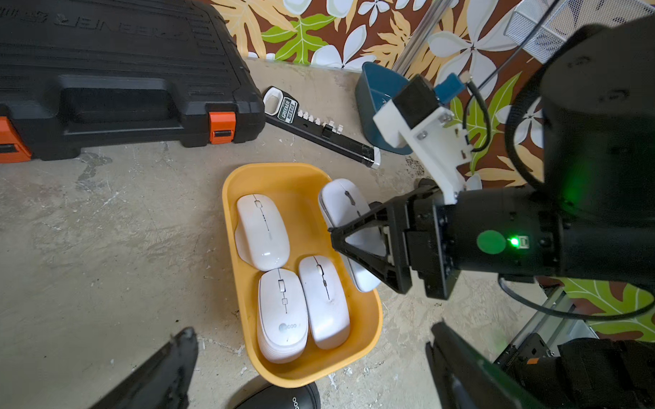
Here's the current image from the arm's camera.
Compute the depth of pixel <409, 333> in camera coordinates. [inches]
Roughly 14.6 inches
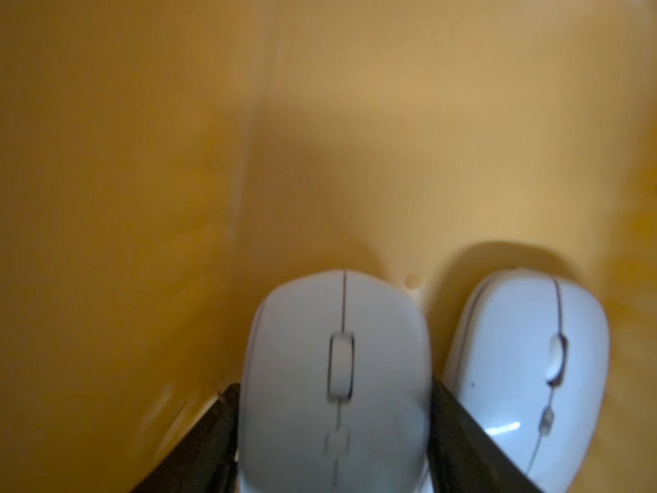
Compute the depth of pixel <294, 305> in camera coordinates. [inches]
Roughly 3.3 inches
